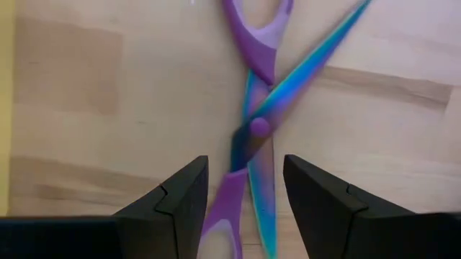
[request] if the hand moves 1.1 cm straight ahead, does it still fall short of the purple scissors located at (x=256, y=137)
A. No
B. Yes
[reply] B
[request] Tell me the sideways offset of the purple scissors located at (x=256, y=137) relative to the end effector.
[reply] 0.4 cm right.
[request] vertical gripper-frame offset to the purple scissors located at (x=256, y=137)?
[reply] 0.6 cm up.
